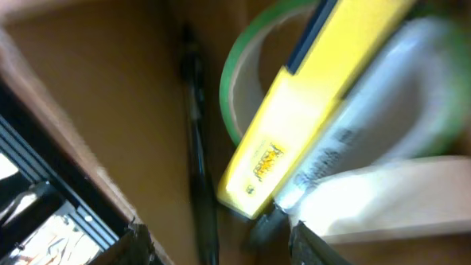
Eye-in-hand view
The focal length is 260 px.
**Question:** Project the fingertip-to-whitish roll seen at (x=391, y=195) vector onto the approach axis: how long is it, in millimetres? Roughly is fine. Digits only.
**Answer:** 11

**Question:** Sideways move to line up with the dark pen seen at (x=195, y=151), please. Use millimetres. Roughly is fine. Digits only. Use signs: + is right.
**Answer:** -14

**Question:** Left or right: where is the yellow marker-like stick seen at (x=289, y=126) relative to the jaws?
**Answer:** right

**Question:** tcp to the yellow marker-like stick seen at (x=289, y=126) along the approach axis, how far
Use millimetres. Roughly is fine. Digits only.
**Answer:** 23

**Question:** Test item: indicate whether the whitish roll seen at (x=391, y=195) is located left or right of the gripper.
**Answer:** right

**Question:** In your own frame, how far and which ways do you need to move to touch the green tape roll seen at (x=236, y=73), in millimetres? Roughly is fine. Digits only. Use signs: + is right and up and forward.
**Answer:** (6, 51, 45)

